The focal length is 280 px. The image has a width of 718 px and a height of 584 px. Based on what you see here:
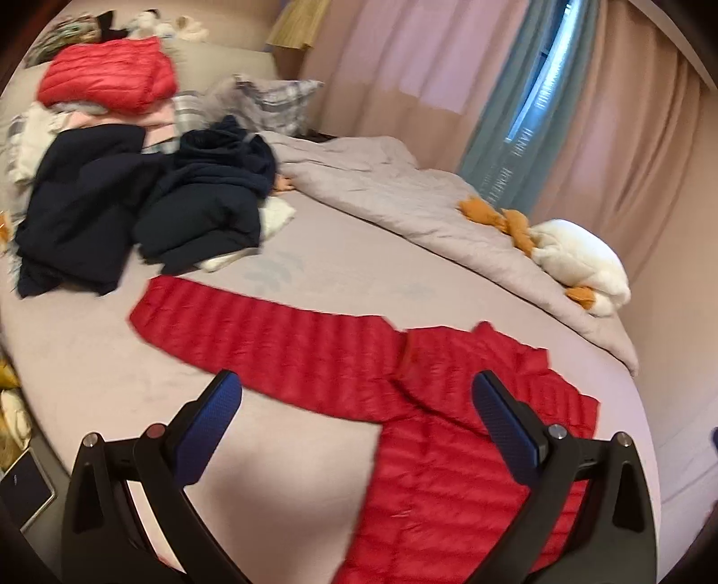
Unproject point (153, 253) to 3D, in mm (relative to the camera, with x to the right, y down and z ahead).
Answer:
(-358, -72, 380)

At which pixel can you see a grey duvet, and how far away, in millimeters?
(382,189), 830 millimeters

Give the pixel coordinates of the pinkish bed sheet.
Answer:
(99, 373)

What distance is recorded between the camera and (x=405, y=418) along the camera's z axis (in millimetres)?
316

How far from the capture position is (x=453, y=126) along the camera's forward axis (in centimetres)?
114.6

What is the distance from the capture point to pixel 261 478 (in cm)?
22.5

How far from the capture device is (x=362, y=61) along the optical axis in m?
1.072

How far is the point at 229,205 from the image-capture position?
415 mm

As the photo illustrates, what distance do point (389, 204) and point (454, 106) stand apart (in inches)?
33.63

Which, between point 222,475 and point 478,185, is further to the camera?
point 478,185

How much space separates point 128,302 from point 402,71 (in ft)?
4.899

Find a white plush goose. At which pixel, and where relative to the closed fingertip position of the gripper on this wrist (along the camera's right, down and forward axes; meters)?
(579,261), offset (0.733, -0.145, 0.567)

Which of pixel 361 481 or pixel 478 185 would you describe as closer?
pixel 361 481

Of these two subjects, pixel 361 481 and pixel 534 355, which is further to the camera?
pixel 534 355

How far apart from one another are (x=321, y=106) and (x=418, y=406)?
1.534m

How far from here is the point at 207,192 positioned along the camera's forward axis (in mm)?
416

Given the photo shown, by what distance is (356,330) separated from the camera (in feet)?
1.242

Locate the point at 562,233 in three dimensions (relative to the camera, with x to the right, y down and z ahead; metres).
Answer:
(0.698, -0.209, 0.745)

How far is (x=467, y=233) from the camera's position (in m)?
0.768

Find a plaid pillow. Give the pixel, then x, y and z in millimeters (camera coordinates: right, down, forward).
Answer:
(278, 99), at (-321, -780, 869)

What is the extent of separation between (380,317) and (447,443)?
0.652 feet

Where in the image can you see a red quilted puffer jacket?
[449, 472]

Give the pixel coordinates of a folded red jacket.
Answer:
(108, 74)
